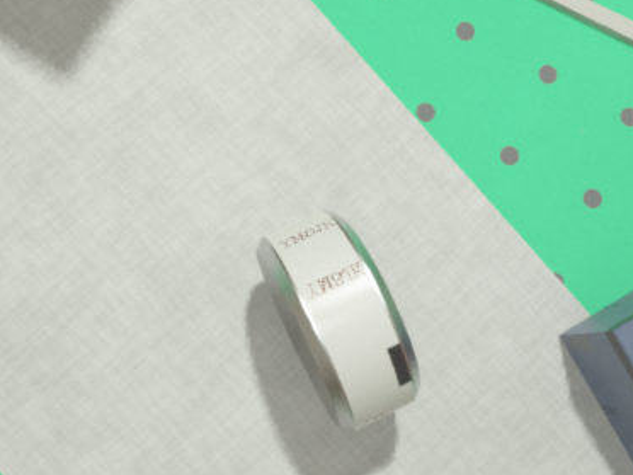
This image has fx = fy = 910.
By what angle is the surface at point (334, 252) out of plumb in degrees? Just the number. 57
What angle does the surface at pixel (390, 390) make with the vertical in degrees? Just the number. 40
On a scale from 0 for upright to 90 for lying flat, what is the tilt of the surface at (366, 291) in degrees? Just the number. 83
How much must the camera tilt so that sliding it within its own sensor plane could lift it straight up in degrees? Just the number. 81
